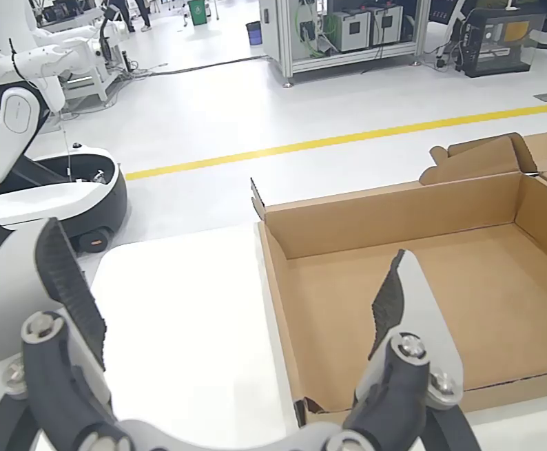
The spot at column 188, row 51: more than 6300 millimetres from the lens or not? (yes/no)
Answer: No.
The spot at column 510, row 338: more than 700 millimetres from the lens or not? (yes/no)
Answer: No.
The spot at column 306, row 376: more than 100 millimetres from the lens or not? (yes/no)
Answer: Yes.
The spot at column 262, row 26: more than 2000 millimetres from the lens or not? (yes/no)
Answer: Yes.
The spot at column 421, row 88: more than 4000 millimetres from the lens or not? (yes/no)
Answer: No.
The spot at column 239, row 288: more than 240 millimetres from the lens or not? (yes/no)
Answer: Yes.
